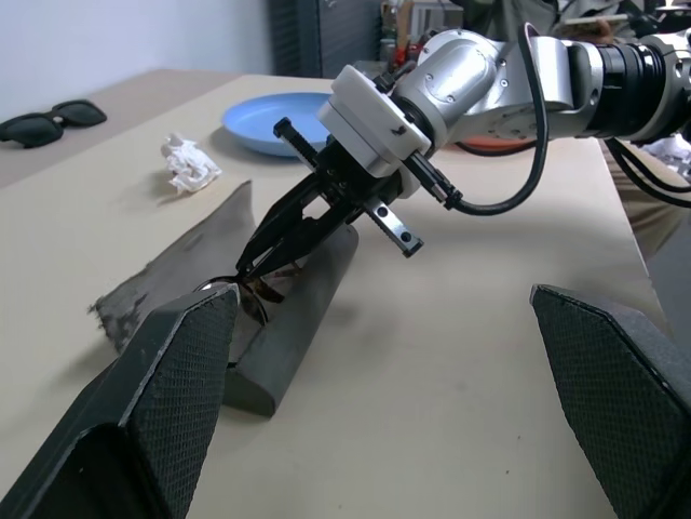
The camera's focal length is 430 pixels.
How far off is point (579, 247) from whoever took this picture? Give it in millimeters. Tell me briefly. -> 340 mm from the camera.
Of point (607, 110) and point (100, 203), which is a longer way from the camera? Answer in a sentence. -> Point (100, 203) is the more distant one.
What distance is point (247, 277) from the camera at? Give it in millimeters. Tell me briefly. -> Estimated at 259 mm.
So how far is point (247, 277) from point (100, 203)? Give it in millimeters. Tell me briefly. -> Roughly 234 mm.
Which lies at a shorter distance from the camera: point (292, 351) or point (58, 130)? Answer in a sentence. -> The closer one is point (292, 351).
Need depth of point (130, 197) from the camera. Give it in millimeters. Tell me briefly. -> Maybe 412 mm.
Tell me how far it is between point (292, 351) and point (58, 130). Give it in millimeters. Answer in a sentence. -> They're about 527 mm apart.
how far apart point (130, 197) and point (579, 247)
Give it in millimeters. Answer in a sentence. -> That's roughly 406 mm.
